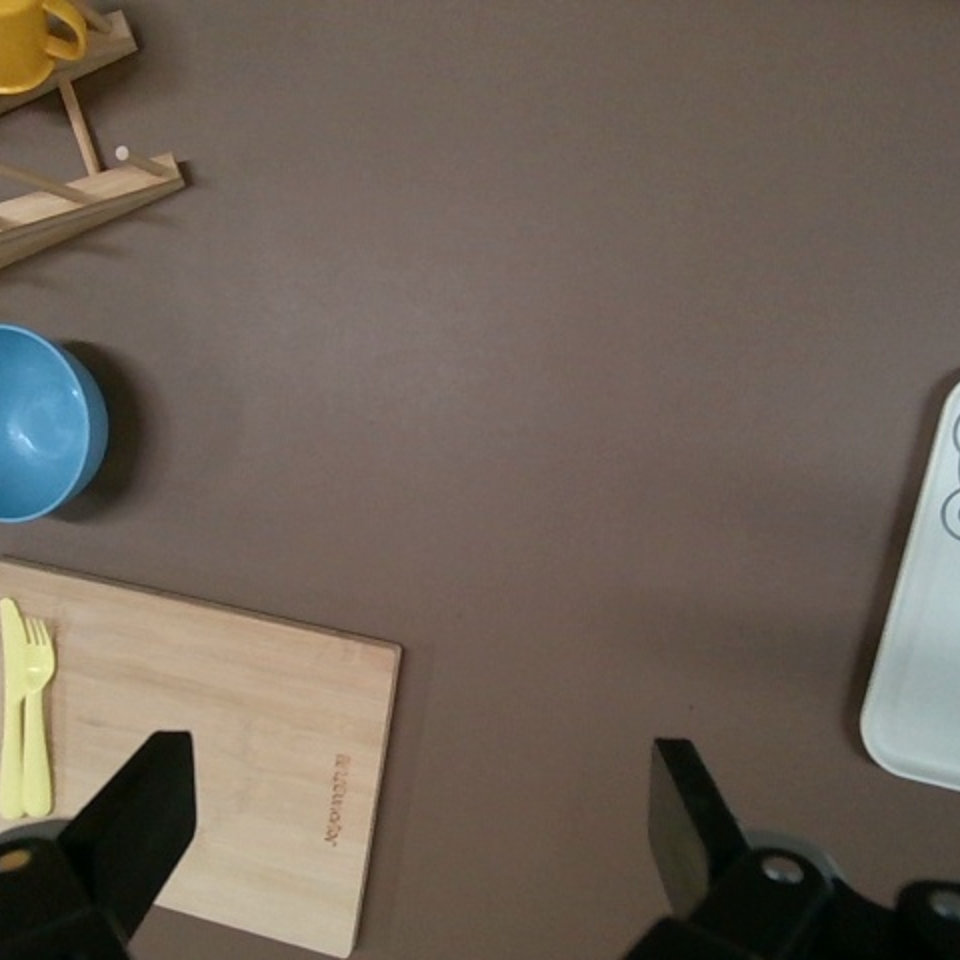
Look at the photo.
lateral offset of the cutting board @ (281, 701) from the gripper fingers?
Left: 0.127 m
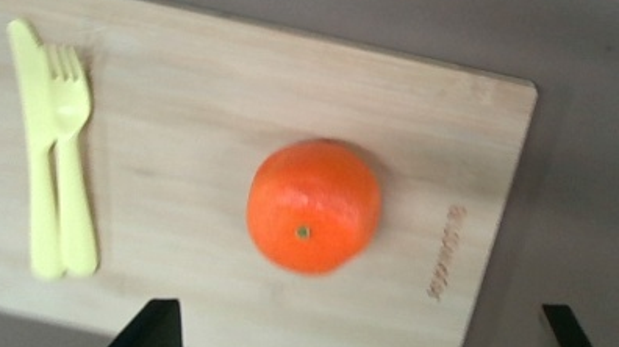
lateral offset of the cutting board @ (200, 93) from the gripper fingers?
Left: 0.108 m
